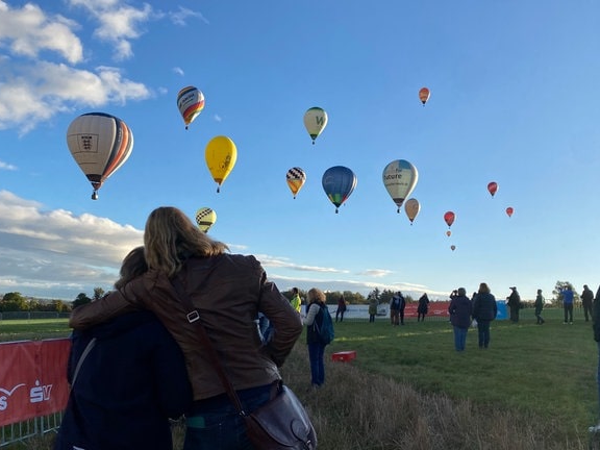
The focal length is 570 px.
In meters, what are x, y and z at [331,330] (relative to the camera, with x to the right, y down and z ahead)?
(0.50, 1.69, 9.11)

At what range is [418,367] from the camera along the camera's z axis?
1142 centimetres

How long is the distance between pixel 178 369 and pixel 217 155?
72.2 feet

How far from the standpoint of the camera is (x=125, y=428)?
248 cm

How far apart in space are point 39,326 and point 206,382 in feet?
125

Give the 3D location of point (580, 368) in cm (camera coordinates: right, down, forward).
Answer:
(544, 279, 1133)

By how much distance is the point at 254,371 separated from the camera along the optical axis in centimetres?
281

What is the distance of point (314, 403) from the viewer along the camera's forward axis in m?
7.77

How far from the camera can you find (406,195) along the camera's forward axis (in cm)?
2930

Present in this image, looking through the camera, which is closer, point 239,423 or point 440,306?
point 239,423

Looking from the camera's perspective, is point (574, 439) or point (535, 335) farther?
point (535, 335)

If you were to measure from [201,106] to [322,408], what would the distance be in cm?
1973

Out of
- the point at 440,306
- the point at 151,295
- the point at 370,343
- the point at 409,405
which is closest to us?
the point at 151,295

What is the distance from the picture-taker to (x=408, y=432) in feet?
18.6

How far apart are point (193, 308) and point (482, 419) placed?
4.66 m

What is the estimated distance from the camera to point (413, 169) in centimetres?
2889

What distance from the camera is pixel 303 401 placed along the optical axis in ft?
25.6

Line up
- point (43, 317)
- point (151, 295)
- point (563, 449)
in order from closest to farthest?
point (151, 295) → point (563, 449) → point (43, 317)

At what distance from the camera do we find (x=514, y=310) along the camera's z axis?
2557 centimetres

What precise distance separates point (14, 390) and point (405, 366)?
7.95 metres

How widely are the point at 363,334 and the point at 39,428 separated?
1524 cm

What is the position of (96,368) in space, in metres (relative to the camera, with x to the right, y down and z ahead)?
(-0.90, 0.63, 2.46)

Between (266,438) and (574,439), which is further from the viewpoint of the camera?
(574,439)
